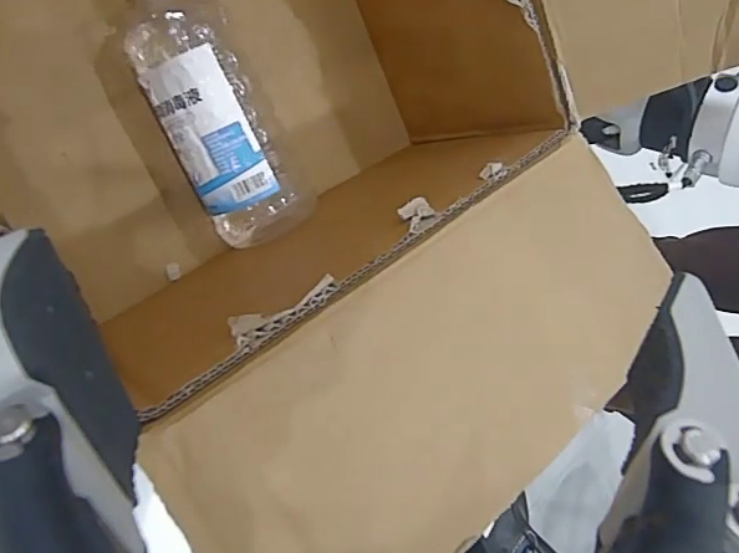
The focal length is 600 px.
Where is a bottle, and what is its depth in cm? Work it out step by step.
Pixel: (199, 92)
Edge pixels: (153, 110), (244, 67)
Span in pixels = √((244 − 153)² + (110 − 67)²) = 101 px
Actual span ≈ 5.7 cm
Distance = focal length × actual span / span in pixels = 600 × 5.7 / 101 = 33.9 cm
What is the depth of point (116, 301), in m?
0.36
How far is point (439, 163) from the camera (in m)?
0.39
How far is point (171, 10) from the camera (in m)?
0.33
